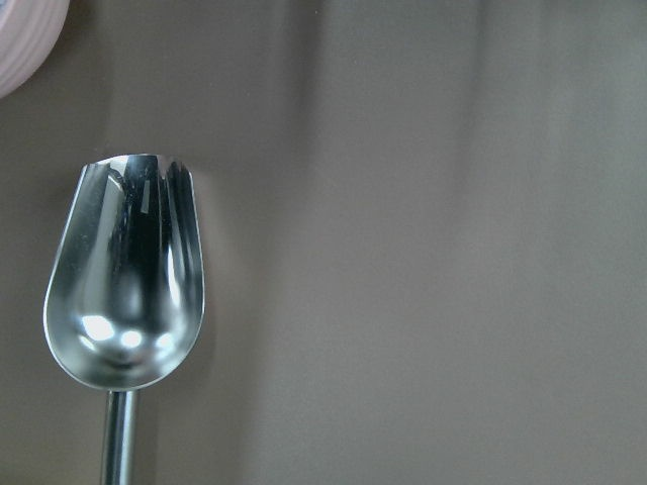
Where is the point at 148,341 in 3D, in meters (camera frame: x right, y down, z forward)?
(-0.107, 0.060, 0.282)

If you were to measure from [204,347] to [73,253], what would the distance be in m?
0.101

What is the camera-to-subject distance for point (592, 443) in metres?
0.314

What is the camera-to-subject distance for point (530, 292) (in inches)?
12.10

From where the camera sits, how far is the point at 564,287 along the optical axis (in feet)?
1.006

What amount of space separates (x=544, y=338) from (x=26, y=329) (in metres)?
0.348

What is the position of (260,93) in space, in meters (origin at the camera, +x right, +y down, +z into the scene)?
(-0.042, -0.095, 0.302)

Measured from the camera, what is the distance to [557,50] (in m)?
0.296

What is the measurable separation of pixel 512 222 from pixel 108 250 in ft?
0.836

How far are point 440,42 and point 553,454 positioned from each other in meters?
0.283

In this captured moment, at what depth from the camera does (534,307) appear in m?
0.308

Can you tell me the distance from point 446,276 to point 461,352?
52 millimetres

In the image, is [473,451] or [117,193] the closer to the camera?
[117,193]

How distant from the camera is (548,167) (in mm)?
301

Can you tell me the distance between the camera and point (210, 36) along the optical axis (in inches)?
11.81

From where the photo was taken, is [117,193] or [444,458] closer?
[117,193]

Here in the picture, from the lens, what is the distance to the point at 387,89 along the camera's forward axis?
30.0 centimetres

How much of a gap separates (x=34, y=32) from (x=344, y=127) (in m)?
0.177

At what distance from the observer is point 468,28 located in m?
0.296

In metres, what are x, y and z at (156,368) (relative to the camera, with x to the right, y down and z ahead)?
(-0.102, 0.077, 0.283)
